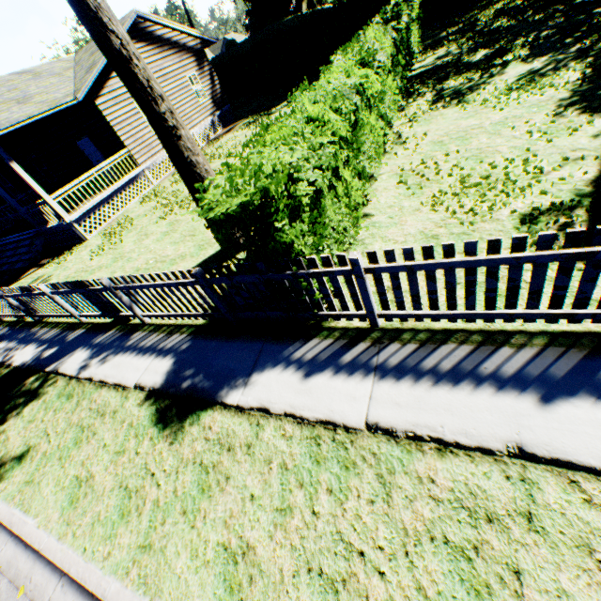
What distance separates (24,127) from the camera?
13375 millimetres

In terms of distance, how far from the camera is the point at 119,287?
19.0 feet

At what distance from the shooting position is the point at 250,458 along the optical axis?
3.46 meters

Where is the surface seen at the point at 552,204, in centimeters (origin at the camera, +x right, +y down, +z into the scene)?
(387, -148, 461)

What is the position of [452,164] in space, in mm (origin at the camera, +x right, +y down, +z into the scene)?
(3336, -2985, 6609)

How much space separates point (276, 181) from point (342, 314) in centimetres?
200

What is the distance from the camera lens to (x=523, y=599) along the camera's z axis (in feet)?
6.72

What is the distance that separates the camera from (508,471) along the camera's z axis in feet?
8.34

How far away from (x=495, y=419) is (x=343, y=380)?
5.22 ft

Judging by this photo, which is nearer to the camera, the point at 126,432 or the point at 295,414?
the point at 295,414

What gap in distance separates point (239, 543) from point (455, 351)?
3.00 meters

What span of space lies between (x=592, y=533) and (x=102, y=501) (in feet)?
16.1

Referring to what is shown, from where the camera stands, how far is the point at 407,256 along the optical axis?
3266 mm

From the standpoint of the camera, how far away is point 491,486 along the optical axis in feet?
8.25

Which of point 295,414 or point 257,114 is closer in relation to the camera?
point 295,414

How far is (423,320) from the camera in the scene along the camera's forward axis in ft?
12.9

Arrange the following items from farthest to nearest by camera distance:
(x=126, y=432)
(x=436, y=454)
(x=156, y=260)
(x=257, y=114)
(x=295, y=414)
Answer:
(x=257, y=114), (x=156, y=260), (x=126, y=432), (x=295, y=414), (x=436, y=454)

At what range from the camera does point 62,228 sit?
13477 millimetres

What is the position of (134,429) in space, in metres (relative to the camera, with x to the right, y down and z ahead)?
(-2.43, 1.89, 4.41)

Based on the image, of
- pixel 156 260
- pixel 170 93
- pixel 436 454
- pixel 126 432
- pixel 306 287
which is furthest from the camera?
pixel 170 93

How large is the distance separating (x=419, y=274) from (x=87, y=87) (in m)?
16.5

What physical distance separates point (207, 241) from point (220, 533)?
707 cm

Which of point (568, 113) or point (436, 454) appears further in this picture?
point (568, 113)
